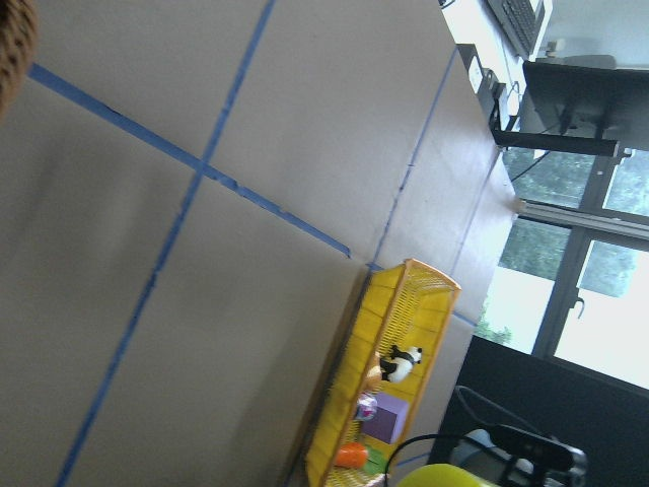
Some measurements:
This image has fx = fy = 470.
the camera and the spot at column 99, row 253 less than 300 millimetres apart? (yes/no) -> No
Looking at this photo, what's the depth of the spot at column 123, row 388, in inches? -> About 15.7 inches
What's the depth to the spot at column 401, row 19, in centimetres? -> About 61.5 centimetres
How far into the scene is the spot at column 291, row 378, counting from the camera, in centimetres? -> About 60.3 centimetres
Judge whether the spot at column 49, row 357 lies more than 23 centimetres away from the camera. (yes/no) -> Yes
